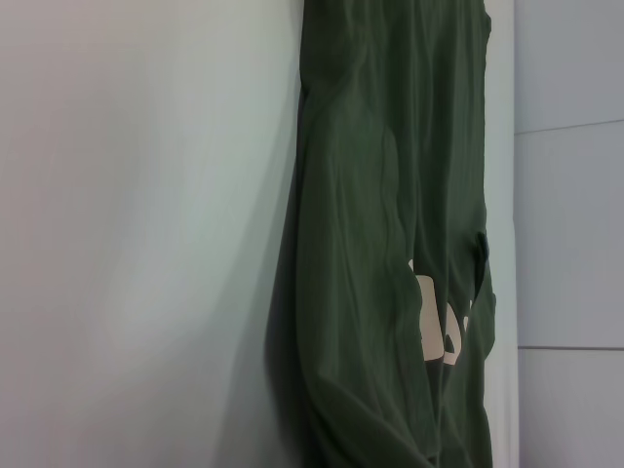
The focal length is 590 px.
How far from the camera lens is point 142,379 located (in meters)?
0.154

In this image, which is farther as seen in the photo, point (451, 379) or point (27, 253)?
point (451, 379)

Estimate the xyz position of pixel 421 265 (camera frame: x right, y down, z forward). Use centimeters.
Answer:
(7.2, 1.7, 36.7)

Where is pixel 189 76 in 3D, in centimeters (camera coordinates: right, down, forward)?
(-3.5, -4.9, 18.0)

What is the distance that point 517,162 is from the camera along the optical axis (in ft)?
3.440

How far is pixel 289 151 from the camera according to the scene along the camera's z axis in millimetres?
238

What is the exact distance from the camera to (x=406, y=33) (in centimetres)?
37.0

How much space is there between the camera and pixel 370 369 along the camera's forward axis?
27.5cm

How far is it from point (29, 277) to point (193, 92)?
3.16 inches

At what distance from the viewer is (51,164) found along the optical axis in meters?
0.131

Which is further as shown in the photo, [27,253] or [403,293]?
[403,293]

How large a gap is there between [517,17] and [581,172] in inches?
13.83

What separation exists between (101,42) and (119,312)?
0.067 meters

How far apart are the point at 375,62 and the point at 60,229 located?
0.798 feet

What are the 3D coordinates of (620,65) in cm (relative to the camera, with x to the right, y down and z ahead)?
(53.8, -29.5, 102.4)

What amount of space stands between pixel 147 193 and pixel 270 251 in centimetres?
6.8

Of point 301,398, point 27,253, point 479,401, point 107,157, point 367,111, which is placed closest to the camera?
point 27,253

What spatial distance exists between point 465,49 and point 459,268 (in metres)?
0.271

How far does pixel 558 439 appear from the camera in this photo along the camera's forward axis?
34.51 inches

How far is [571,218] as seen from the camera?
0.974 metres

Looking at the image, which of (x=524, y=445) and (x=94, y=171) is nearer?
(x=94, y=171)

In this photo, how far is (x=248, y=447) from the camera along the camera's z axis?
19.8 centimetres

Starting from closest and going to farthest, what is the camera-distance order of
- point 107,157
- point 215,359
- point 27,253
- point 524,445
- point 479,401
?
point 27,253, point 107,157, point 215,359, point 479,401, point 524,445
